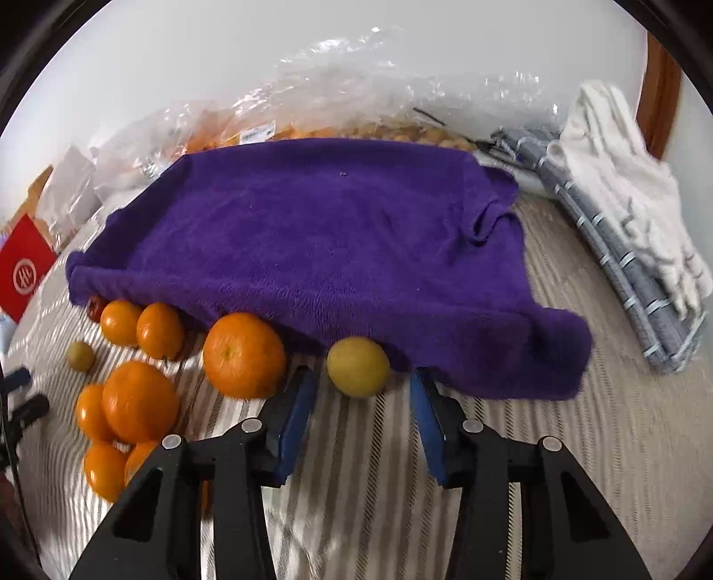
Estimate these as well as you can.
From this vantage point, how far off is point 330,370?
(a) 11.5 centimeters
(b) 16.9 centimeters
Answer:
a
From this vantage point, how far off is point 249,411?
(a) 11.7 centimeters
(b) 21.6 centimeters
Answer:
a
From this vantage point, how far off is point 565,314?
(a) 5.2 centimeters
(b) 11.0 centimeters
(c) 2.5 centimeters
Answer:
b
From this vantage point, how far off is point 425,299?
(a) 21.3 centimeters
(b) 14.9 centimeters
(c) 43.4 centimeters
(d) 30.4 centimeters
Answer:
b
